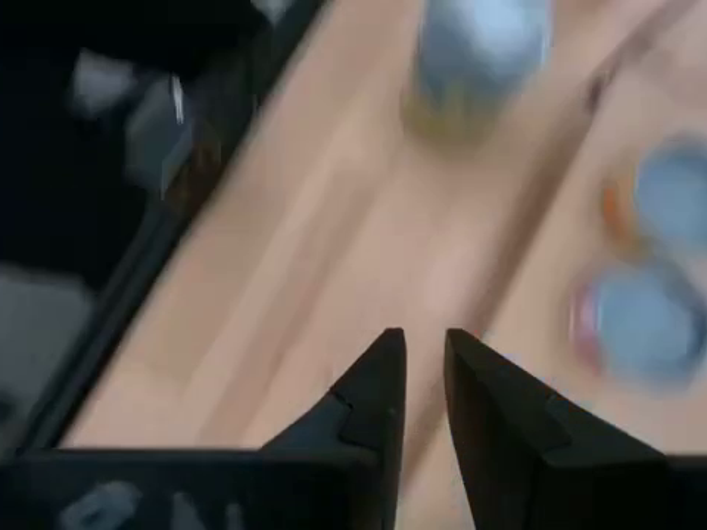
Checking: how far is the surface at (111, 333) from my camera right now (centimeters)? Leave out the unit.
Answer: 30.9
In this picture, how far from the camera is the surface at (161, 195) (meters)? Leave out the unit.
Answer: 0.270
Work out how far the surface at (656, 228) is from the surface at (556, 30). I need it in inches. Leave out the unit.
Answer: 6.8
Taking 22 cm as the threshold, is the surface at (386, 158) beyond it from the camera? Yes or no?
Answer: Yes.
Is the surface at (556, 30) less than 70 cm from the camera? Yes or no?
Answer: Yes.
